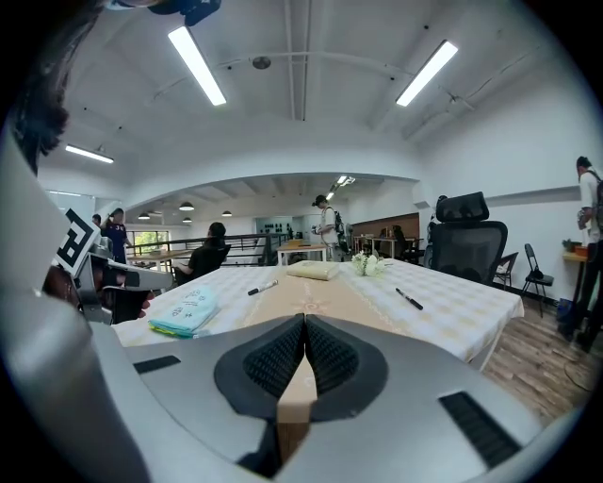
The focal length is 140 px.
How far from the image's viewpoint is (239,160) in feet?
8.358

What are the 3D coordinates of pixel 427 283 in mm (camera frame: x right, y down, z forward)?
(458, 145, 428)

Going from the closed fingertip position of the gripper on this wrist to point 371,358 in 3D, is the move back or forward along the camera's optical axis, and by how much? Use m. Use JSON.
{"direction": "back", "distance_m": 0.054}

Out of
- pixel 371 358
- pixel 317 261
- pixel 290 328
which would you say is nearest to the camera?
pixel 371 358

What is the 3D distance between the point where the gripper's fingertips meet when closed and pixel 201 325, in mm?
318

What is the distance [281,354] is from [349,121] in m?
3.957

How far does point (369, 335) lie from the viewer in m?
0.070

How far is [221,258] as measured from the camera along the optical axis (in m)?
1.686

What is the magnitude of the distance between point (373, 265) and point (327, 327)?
57.0 cm

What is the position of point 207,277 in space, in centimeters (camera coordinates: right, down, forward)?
(-51.6, 17.5, 66.0)

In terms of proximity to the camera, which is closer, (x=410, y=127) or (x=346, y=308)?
(x=346, y=308)

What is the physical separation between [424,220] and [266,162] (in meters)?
3.845

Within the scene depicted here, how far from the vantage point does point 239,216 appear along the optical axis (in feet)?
16.969

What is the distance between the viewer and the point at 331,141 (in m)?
2.607

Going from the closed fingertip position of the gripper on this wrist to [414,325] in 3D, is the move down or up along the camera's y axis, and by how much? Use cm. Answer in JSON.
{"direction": "down", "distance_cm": 12.1}

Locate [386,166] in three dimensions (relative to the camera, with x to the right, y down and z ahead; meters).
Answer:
(1.802, -1.731, 2.662)

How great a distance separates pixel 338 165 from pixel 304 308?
2.979m

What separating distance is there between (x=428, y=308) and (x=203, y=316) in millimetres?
564

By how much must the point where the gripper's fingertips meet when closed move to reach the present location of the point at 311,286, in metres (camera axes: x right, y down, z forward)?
(0.031, 0.105, 0.423)

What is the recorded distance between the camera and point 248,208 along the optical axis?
5202 mm

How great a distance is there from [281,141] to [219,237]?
2.359 m

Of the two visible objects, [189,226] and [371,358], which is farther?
[189,226]

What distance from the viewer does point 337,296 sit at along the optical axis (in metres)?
0.427

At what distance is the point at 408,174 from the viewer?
2.670 metres

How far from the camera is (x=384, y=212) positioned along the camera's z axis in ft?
13.790

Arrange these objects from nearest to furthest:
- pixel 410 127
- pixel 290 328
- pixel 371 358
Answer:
pixel 371 358 < pixel 290 328 < pixel 410 127

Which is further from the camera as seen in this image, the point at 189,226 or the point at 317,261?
the point at 189,226
